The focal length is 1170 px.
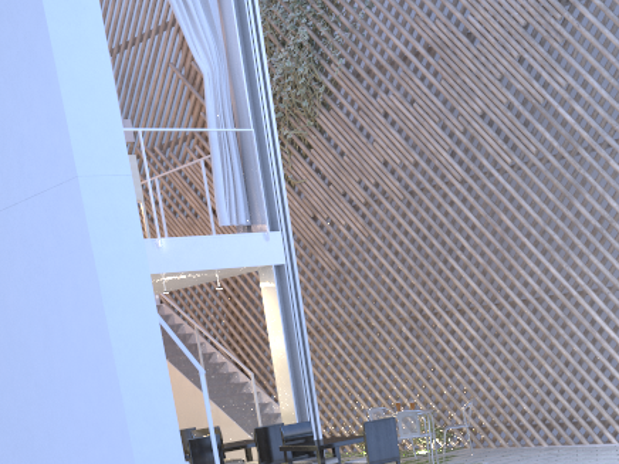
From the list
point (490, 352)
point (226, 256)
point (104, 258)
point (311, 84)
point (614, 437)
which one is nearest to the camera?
point (104, 258)

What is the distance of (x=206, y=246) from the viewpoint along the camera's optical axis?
21.9ft

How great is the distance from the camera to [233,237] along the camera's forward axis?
6761 millimetres

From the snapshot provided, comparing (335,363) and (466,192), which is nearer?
(466,192)

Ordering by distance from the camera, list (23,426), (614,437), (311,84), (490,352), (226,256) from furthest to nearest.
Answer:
(311,84), (490,352), (614,437), (226,256), (23,426)

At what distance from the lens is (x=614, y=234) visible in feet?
28.8

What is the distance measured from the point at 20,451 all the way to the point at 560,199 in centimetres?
397

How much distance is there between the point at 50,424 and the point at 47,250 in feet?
2.17

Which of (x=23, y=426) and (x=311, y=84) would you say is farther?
(x=311, y=84)

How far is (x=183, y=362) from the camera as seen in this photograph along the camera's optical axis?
395 inches

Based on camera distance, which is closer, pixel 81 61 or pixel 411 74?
pixel 81 61

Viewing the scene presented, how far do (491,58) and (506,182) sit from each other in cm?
68

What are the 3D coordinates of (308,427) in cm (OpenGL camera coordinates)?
(-2, -97, -644)

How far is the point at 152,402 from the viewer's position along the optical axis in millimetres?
4244

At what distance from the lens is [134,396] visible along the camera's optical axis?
4208mm

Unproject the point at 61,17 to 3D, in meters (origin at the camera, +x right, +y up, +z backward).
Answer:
(-0.75, 0.59, -4.31)

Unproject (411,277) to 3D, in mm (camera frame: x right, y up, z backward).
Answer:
(685, -281, -8577)

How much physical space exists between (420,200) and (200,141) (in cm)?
231

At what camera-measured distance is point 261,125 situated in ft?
22.9

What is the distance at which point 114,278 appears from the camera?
167 inches

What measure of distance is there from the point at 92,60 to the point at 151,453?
3.99ft

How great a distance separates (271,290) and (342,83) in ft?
8.15

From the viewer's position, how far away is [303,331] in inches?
273
